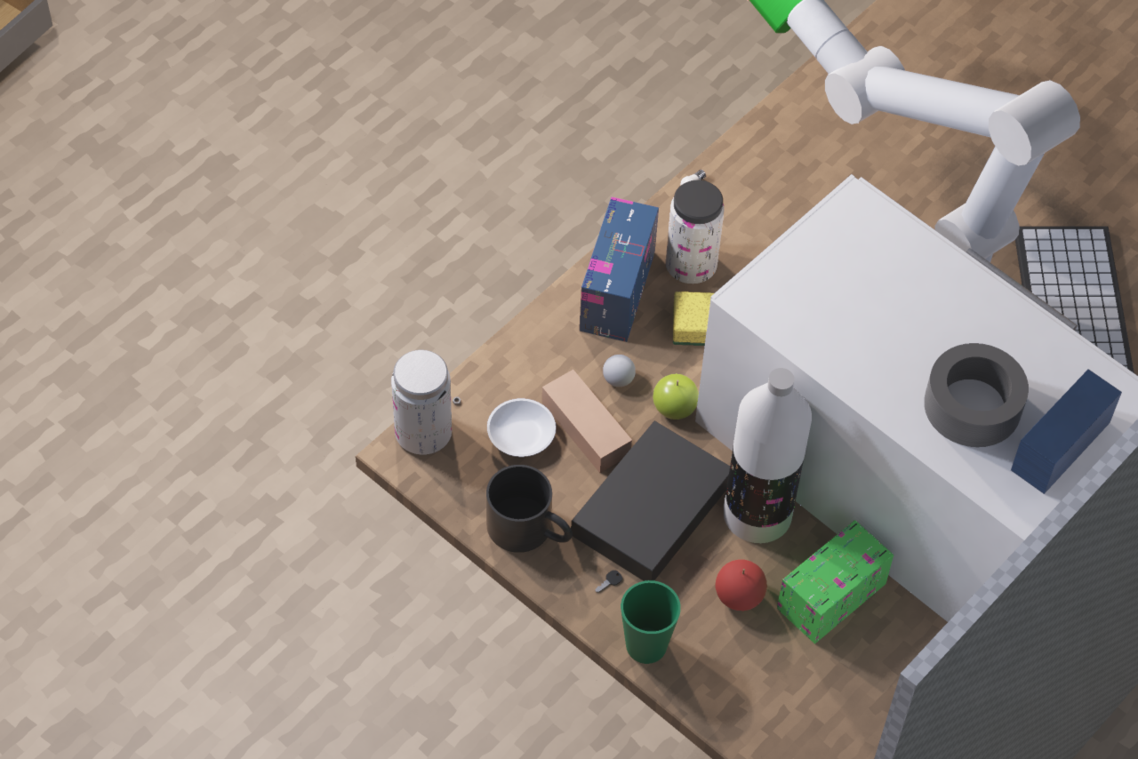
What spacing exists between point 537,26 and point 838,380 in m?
1.91

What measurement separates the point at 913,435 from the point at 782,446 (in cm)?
15.5

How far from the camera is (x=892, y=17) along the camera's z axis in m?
3.57

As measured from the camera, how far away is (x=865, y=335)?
9.580ft

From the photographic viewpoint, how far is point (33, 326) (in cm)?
421.2

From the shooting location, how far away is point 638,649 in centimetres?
293.7

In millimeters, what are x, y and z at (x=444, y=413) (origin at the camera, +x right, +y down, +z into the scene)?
(-157, 43, 3073)

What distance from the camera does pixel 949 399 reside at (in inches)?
110.79

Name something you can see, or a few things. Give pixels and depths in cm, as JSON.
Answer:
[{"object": "mug", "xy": [522, 509], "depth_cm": 308.6}]

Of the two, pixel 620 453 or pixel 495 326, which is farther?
pixel 495 326

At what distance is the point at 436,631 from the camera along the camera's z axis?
12.802ft

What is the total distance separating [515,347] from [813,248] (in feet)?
1.51

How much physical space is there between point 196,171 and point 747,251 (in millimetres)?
1437

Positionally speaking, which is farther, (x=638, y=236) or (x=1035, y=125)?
(x=638, y=236)

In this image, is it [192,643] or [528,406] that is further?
[192,643]

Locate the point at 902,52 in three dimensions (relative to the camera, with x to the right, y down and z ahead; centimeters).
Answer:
(48.7, -47.7, 353.5)

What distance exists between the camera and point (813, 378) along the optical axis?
2.88 meters

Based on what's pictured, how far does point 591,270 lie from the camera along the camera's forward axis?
10.423 ft
